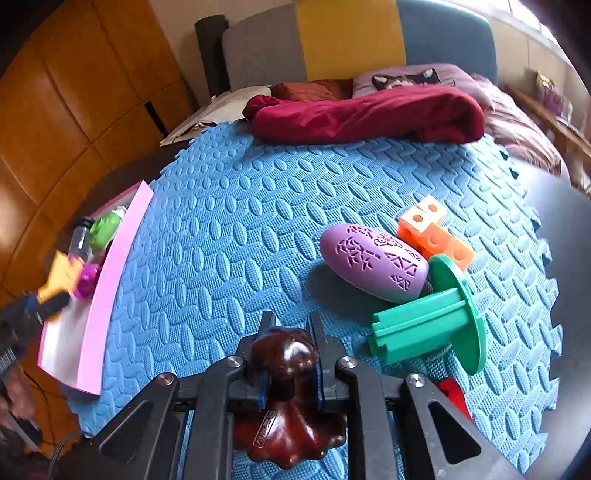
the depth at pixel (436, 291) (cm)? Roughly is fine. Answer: Roughly 11 cm from the viewpoint.
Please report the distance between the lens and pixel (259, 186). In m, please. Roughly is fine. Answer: About 0.23 m.
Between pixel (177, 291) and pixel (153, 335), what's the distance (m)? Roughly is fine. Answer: Just about 0.05 m.
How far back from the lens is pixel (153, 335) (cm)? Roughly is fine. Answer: It's about 16 cm away.
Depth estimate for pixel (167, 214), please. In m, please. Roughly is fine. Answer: About 0.26 m.
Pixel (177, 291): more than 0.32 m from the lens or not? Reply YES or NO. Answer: NO.
